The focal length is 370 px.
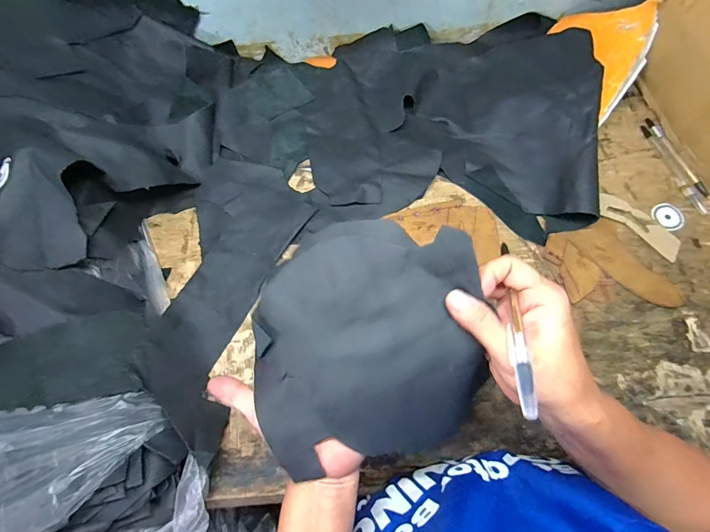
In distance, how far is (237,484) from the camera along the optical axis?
1.296ft

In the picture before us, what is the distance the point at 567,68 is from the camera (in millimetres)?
491

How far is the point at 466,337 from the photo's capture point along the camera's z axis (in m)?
0.254

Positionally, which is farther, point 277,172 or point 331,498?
point 277,172

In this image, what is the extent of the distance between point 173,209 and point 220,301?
157 mm

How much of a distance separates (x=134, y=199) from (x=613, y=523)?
54.8 cm

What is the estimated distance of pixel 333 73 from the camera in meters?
0.584

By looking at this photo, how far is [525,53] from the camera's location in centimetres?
53.9

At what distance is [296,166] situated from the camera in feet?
1.765

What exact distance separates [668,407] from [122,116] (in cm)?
73.7

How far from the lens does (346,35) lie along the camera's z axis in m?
0.585

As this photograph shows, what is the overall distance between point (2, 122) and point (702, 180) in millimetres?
861

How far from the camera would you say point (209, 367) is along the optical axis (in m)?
0.432

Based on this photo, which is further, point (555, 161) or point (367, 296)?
point (555, 161)

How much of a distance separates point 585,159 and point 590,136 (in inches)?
1.13

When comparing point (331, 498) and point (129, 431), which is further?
point (129, 431)

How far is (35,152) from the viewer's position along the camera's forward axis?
0.361 m

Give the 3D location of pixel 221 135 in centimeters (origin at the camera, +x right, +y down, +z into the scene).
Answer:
(-19.2, -18.8, 53.2)

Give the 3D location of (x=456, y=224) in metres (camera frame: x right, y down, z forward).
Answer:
(0.136, -0.056, 0.494)

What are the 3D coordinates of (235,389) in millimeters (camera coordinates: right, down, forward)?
(-92, 96, 285)

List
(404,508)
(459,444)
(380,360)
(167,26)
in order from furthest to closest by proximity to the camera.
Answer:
(167,26), (459,444), (404,508), (380,360)

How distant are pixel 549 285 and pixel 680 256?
1.199 feet

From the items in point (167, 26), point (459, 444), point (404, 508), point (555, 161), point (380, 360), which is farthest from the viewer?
point (167, 26)
